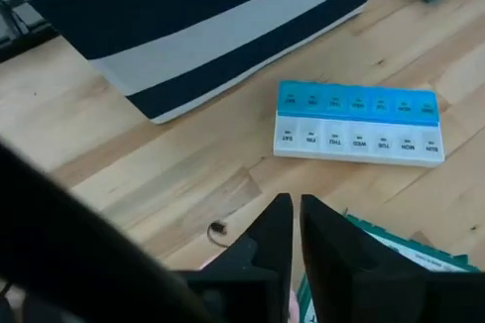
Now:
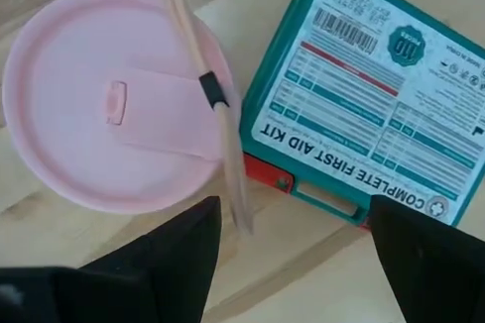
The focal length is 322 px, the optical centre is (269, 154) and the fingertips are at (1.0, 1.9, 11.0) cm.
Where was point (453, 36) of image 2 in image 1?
[418, 248]
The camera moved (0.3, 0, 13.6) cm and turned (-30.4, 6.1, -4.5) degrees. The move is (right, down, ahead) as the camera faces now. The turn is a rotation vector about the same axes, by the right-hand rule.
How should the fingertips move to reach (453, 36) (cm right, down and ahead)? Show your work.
Match in image 1: (418, 248)
Lens distortion: small
Without the rotation = (418, 248) rotated by (30.4, -6.1, 4.5) degrees = (375, 82)
Parallax in x = 375 − 453 = -78 px
Pixels from centre = 375 − 269 = 106 px
Depth = (focal length × move right − pixels from centre × move ahead) / parallax = (322 × 0.3 − 106 × 13.6) / (-78) = (96.6 − 1441.6) / (-78) = -1345 / (-78) = 17.2 cm
Right of the camera ≈ 10.0 cm
Down from the camera ≈ -6.4 cm
From the fingertips = (right, down, depth) − fingertips = (10.0, -6.4, 17.2) − (1.0, 1.9, 11.0) = (9.0, -8.3, 6.2) cm
If I closed now, would that point be between the fingertips? no
